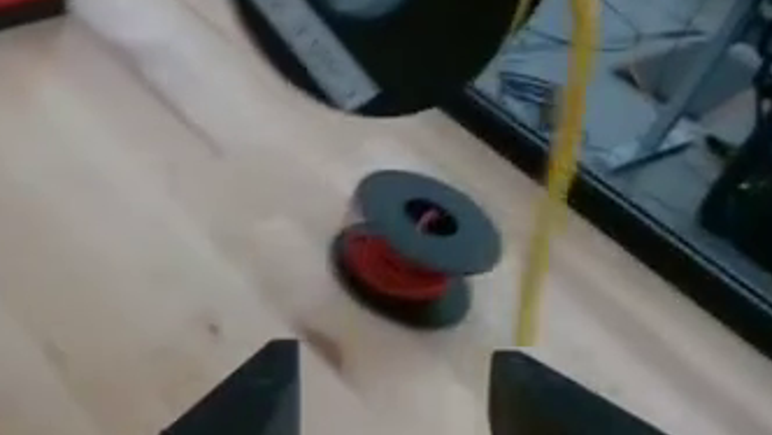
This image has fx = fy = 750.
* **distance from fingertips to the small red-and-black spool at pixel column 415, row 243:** 7.7 inches
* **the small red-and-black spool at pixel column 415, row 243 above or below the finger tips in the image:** above
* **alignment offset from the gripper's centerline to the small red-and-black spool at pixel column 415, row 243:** 0.9 inches to the right, 1.9 inches down
